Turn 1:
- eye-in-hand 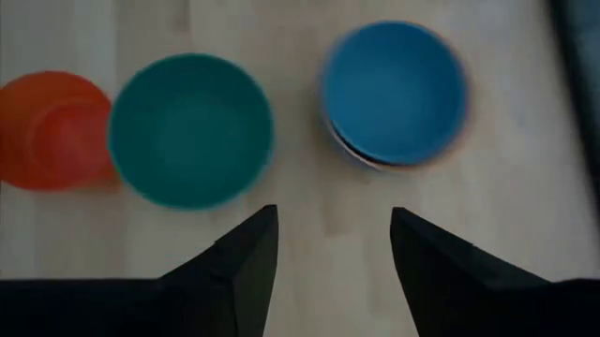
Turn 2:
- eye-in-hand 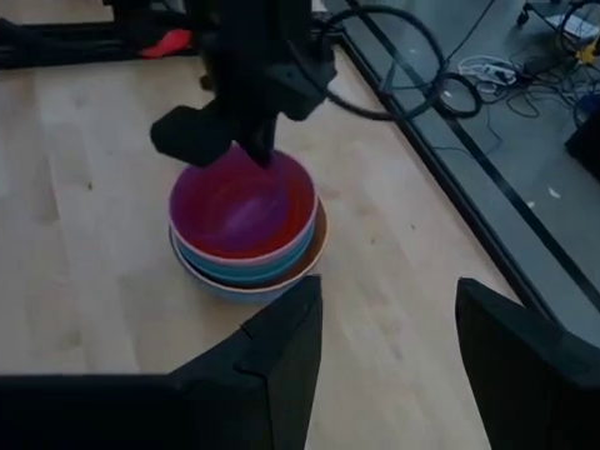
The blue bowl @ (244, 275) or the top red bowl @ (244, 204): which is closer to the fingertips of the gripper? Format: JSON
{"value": "blue bowl"}

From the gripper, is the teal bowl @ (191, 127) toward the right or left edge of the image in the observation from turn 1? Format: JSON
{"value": "left"}

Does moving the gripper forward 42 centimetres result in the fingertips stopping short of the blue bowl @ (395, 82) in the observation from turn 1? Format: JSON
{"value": false}

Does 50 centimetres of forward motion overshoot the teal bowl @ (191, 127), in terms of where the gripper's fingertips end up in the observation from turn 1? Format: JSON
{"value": true}

